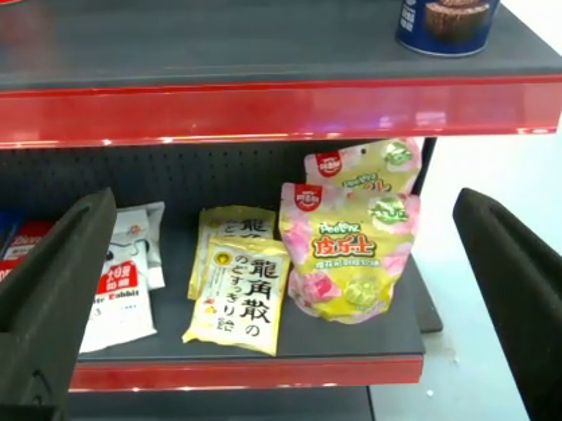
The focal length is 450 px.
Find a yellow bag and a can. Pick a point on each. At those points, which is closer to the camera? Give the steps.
Yellow bag: at (237, 308), depth ≈ 64.7 cm
Can: at (452, 4), depth ≈ 30.1 cm
Comparison: 30.1 < 64.7
Closer to the camera: can
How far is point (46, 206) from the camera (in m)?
0.82
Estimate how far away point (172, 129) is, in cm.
31.8
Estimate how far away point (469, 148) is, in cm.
174.2
